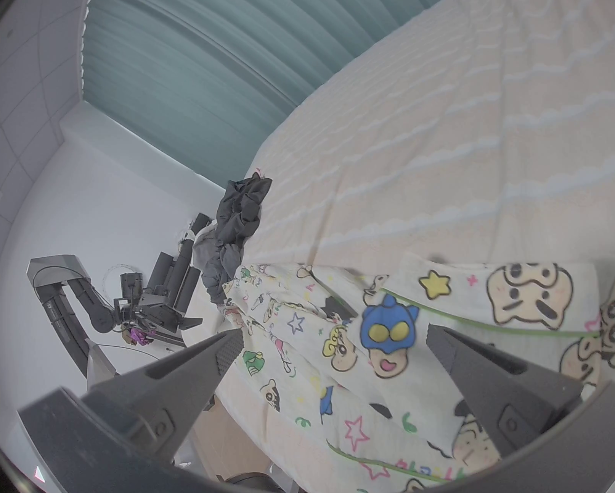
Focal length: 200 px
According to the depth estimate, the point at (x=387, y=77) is 37 cm from the camera.
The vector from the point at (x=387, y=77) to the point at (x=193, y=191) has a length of 252 cm.
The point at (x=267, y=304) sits 31 cm from the camera.
